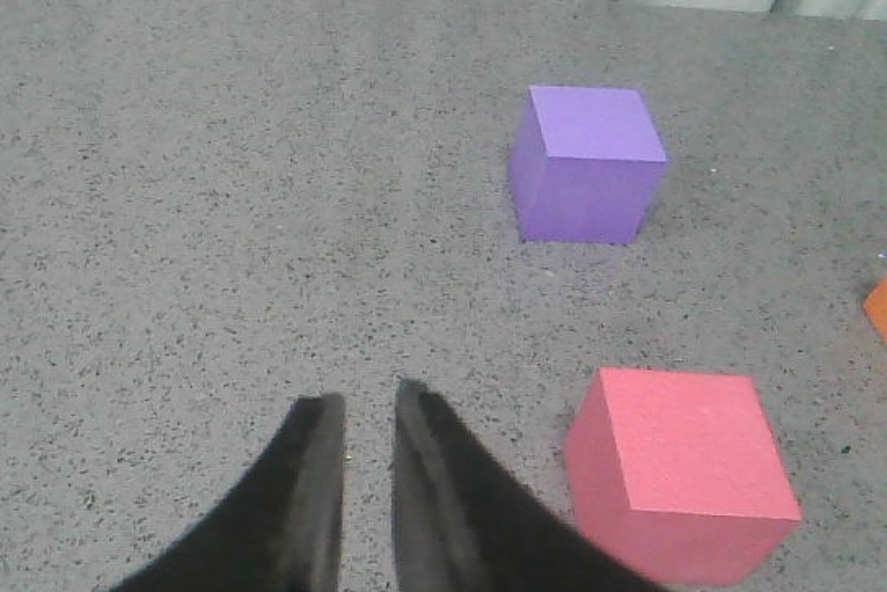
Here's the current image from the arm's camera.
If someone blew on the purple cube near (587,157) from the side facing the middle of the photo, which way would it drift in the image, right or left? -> Right
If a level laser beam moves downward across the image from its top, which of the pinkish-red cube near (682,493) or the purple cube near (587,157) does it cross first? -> The purple cube
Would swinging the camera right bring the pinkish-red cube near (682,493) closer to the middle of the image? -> Yes
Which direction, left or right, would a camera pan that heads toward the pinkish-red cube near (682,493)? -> Right
